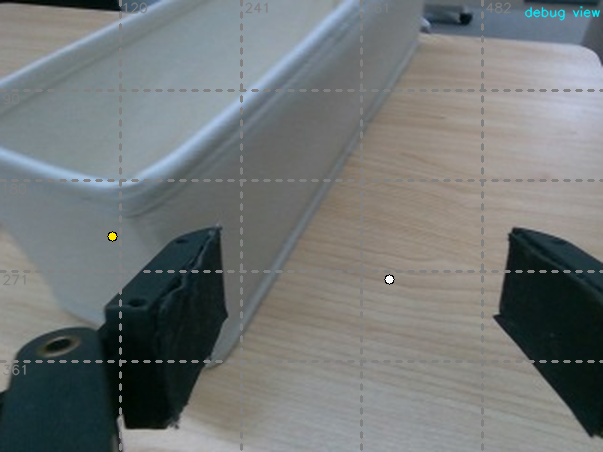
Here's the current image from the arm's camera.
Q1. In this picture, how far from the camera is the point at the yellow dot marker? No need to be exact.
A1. 0.14 m

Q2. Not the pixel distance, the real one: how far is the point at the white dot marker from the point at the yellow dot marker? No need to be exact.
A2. 0.13 m

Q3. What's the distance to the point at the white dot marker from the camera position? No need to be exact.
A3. 0.21 m

